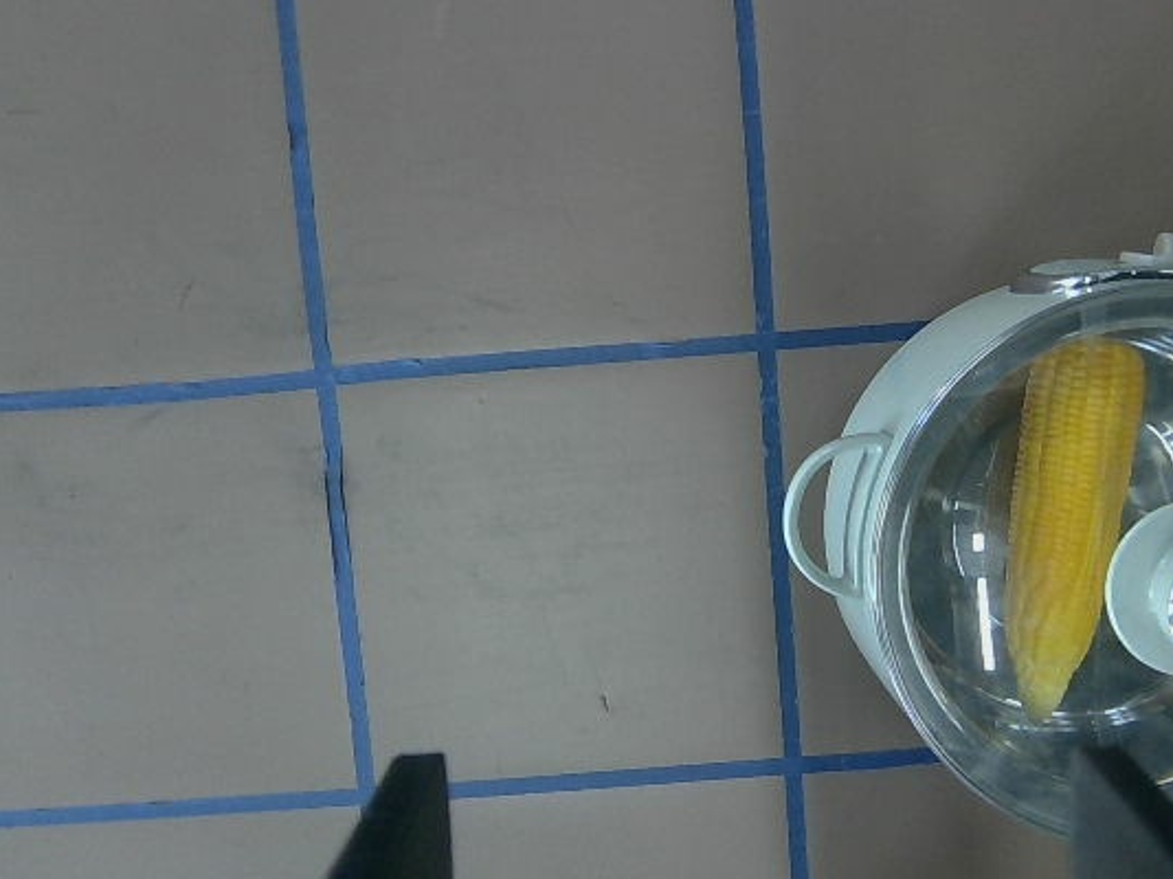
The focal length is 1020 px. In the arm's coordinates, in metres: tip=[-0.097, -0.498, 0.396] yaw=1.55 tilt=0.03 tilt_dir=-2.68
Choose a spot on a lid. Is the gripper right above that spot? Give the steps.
Lid: pixel (1145, 590)
Spot straight below the gripper: (705, 457)
Error right in the image ≈ 0.164 m
Error up in the image ≈ -0.031 m
Image right, in the arm's axes = (cos(yaw), sin(yaw)) = (cos(1.55), sin(1.55)) = (0.021, 1.000)
Image up, in the arm's axes = (-sin(yaw), cos(yaw)) = (-1.000, 0.021)
Move = error right × image right + error up × image up = 0.164 × (0.021, 1.000) + (-0.031) × (-1.000, 0.021) = (0.034, 0.163) m
Goal = tip + move = (-0.097, -0.498) + (0.034, 0.163) = (-0.063, -0.335) m
Distance to move = √(0.034² + 0.163²) = 0.167 m
Lined up (within 0.02 m)? 0.167 ≥ 0.02, so no
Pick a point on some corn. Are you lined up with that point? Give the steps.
Corn: pixel (1084, 405)
Spot straight below the gripper: (705, 457)
Error right in the image ≈ 0.169 m
Error up in the image ≈ 0.034 m
Image right, in the arm's axes = (cos(yaw), sin(yaw)) = (cos(1.55), sin(1.55)) = (0.021, 1.000)
Image up, in the arm's axes = (-sin(yaw), cos(yaw)) = (-1.000, 0.021)
Move = error right × image right + error up × image up = 0.169 × (0.021, 1.000) + 0.034 × (-1.000, 0.021) = (-0.030, 0.170) m
Goal = tip + move = (-0.097, -0.498) + (-0.030, 0.170) = (-0.127, -0.328) m
Distance to move = √((-0.030)² + 0.170²) = 0.173 m
Lined up (within 0.02 m)? 0.173 ≥ 0.02, so no
